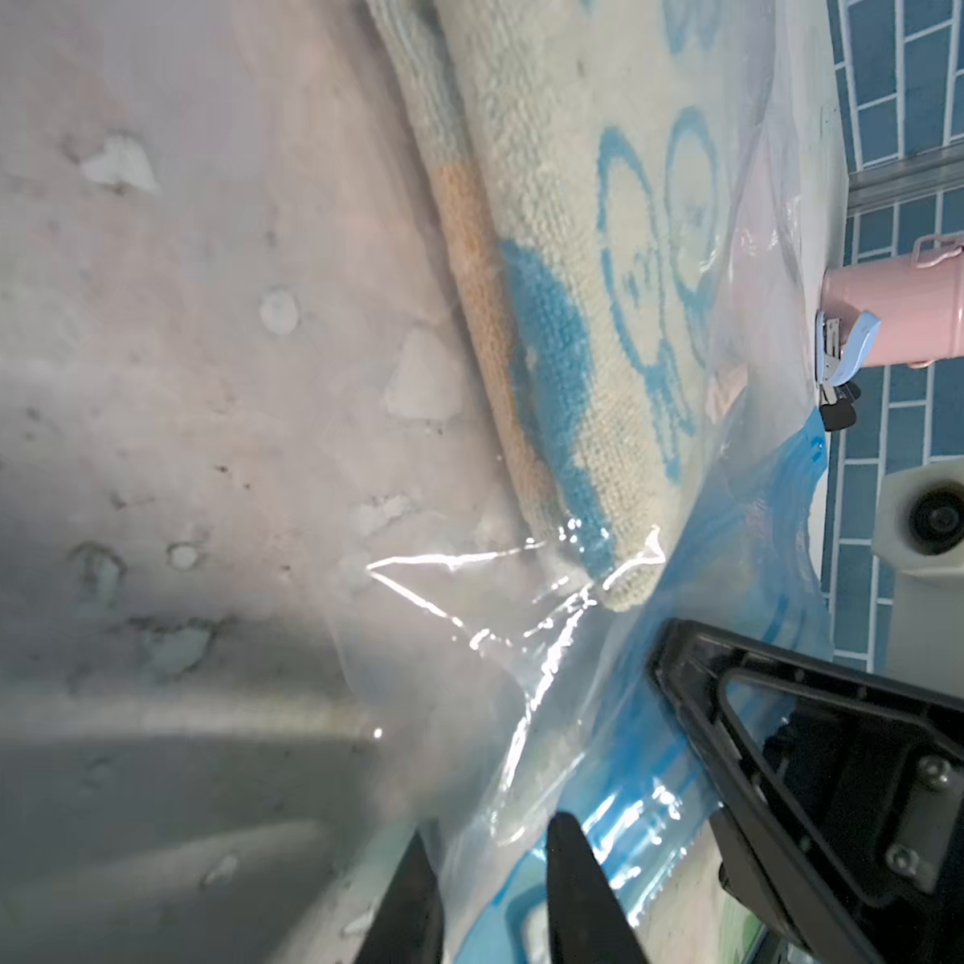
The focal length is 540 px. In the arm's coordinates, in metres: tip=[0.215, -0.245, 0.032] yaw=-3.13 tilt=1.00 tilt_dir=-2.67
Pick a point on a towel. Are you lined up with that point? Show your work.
Towel: pixel (576, 112)
Going straight down, the gripper lands at: (416, 784)
Offset right in the image ≈ 0.019 m
Offset up in the image ≈ 0.119 m
Image right, in the arm's axes = (cos(yaw), sin(yaw)) = (cos(-3.13), sin(-3.13)) = (-1.000, -0.012)
Image up, in the arm's axes = (-sin(yaw), cos(yaw)) = (0.012, -1.000)
Move = offset right × image right + offset up × image up = 0.019 × (-1.000, -0.012) + 0.119 × (0.012, -1.000) = (-0.018, -0.119) m
New position = tip + move = (0.215, -0.245) + (-0.018, -0.119) = (0.197, -0.364) m
Distance to move = √((-0.018)² + (-0.119)²) = 0.120 m
Lined up (within 0.02 m)? 0.120 ≥ 0.02, so no
